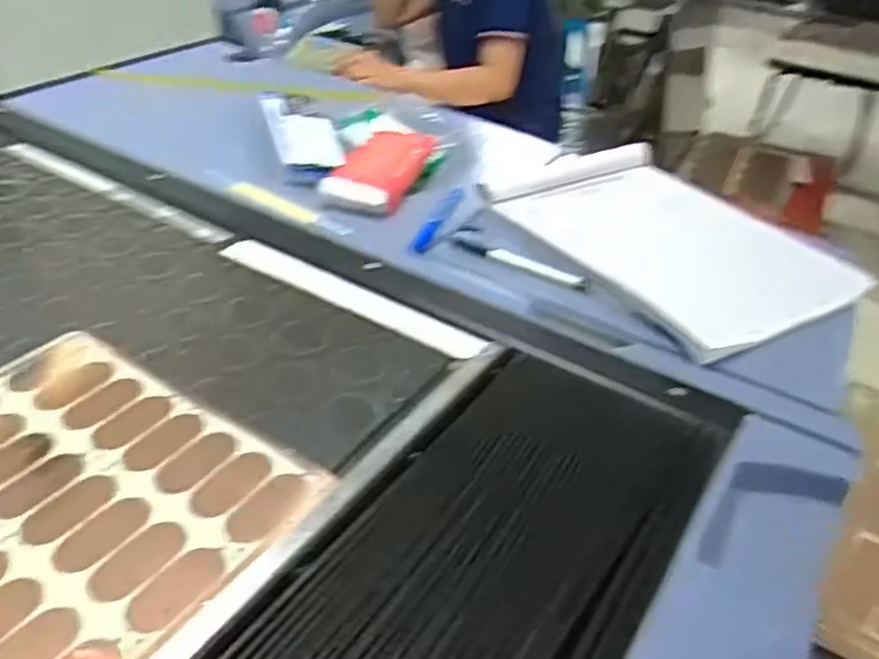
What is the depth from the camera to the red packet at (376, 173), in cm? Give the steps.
Edge pixels: (419, 132), (344, 209)
True size across the view: about 11.0 cm
Size in pixels = sqrt((419 - 344)^2 + (209 - 132)^2) = 107 px
Focal length: about 770 px
Distance from the camera = focal length * true size / size in pixels = 770 * 11.0 / 107 = 79.2 cm
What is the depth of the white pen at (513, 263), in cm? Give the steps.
Edge pixels: (452, 238), (587, 286)
True size across the view: about 12.8 cm
Size in pixels = sqrt((587 - 452)^2 + (286 - 238)^2) = 143 px
Distance from the camera = focal length * true size / size in pixels = 770 * 12.8 / 143 = 68.9 cm
